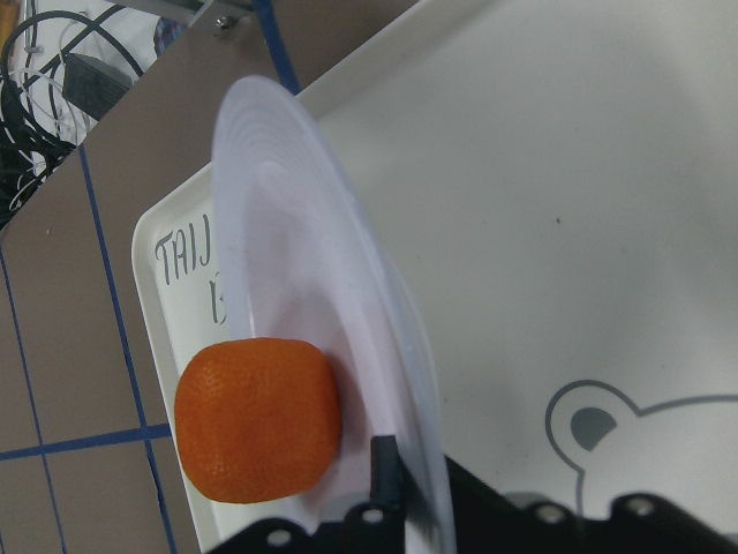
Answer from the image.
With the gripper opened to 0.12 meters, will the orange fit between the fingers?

Yes

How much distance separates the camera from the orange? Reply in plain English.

Roughly 0.191 meters from the viewpoint.

